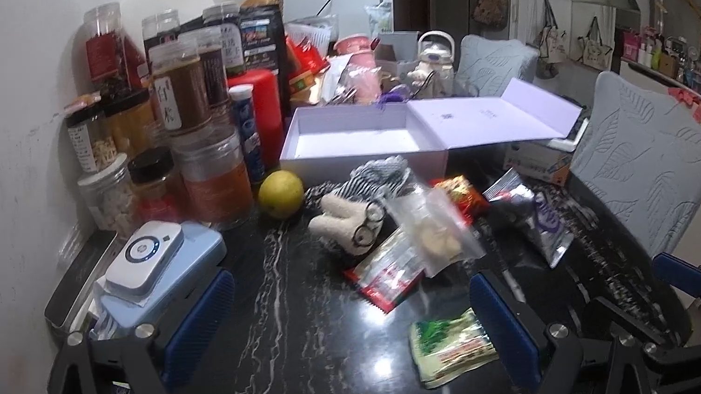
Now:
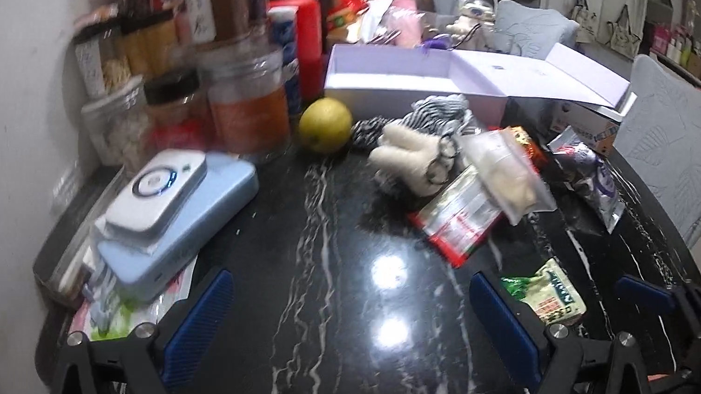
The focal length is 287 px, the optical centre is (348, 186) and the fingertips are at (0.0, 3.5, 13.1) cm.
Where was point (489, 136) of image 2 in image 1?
[413, 198]
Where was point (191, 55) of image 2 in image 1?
[165, 137]
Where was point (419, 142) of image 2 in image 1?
[350, 209]
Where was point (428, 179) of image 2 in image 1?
[355, 242]
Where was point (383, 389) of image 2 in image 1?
out of view
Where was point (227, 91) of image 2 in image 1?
[196, 171]
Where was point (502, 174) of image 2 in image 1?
[424, 231]
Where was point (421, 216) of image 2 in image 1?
[357, 271]
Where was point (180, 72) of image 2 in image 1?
[157, 153]
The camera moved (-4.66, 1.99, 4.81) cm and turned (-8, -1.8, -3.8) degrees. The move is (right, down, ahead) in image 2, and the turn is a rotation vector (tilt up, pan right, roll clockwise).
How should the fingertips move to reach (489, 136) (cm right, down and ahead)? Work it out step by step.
Match in image 1: (413, 198)
Lens distortion: too large to triangulate
Depth by eye ≈ 21.4 cm
Right of the camera ≈ 11.7 cm
Down from the camera ≈ -4.2 cm
From the fingertips = (right, down, depth) - fingertips = (11.7, -4.2, 21.4) - (0.0, 3.5, 13.1) = (11.7, -7.7, 8.3) cm
Would closing now pinch that exact spot? no
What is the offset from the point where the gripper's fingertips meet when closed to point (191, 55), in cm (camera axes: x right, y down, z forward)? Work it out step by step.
Match in image 1: (165, 137)
Lens distortion: too large to triangulate
Depth by eye ≈ 23.7 cm
Right of the camera ≈ -16.0 cm
Down from the camera ≈ -13.4 cm
From the fingertips = (right, down, depth) - fingertips = (-16.0, -13.4, 23.7) - (0.0, 3.5, 13.1) = (-16.0, -16.9, 10.6) cm
Would closing now pinch that exact spot? no
